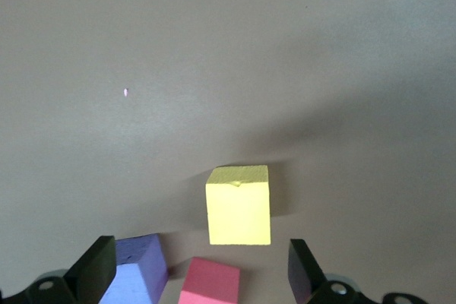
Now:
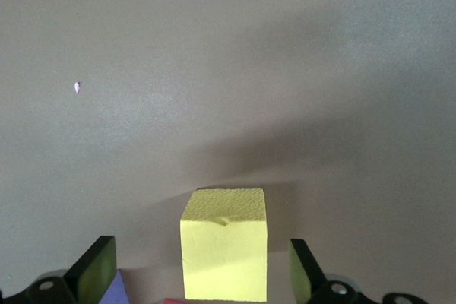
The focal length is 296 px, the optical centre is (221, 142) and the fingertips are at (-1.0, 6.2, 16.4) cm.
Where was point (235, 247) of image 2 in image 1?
[245, 203]
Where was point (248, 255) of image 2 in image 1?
[256, 209]
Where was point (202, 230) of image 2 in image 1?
[221, 190]
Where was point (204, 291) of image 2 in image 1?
[223, 238]
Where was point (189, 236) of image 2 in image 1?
[212, 196]
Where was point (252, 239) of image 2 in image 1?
[258, 196]
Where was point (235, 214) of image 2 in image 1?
[245, 179]
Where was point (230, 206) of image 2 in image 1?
[242, 175]
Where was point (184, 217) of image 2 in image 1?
[208, 182]
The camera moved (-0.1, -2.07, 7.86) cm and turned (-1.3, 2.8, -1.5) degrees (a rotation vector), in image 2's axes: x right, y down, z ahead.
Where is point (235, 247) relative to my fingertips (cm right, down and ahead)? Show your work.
Match in image 1: (245, 203)
Lens distortion: small
Corrected for the turn = (245, 203) rotated by (1.3, -2.8, 1.5) degrees = (229, 196)
Parallax in y = 196 − 247 = -51 px
Pixels from centre = 196 − 142 = 54 px
Depth = (focal length × move down − pixels from centre × move ahead) ÷ parallax = (296 × (-2.07) − 54 × 7.86) ÷ (-51) = (-612.72 − 424.44) ÷ (-51) = -1037.16 ÷ (-51) = 20.3 cm
Right of the camera = (x − centre x) × depth ÷ focal length = (235 − 221) × 20.3 ÷ 296 = 1.0 cm
Down from the camera = (y − centre y) × depth ÷ focal length = (247 − 142) × 20.3 ÷ 296 = 7.2 cm
Offset = (right, down, depth) − fingertips = (1.0, 7.2, 20.3) − (-1.0, 6.2, 16.4) = (2.0, 1.0, 3.9) cm
Is that point where the fingertips would close? no
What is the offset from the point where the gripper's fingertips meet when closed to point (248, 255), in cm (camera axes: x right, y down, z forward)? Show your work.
Match in image 1: (256, 209)
Lens distortion: small
Corrected for the turn = (256, 209) rotated by (1.3, -2.8, 1.5) degrees = (240, 202)
Parallax in y = 202 − 255 = -53 px
Pixels from centre = 202 − 142 = 60 px
Depth = (focal length × move down − pixels from centre × move ahead) ÷ parallax = (296 × (-2.07) − 60 × 7.86) ÷ (-53) = (-612.72 − 471.6) ÷ (-53) = -1084.32 ÷ (-53) = 20.5 cm
Right of the camera = (x − centre x) × depth ÷ focal length = (248 − 221) × 20.5 ÷ 296 = 1.9 cm
Down from the camera = (y − centre y) × depth ÷ focal length = (255 − 142) × 20.5 ÷ 296 = 7.8 cm
Offset = (right, down, depth) − fingertips = (1.9, 7.8, 20.5) − (-1.0, 6.2, 16.4) = (2.9, 1.6, 4.1) cm
Is that point where the fingertips would close? no
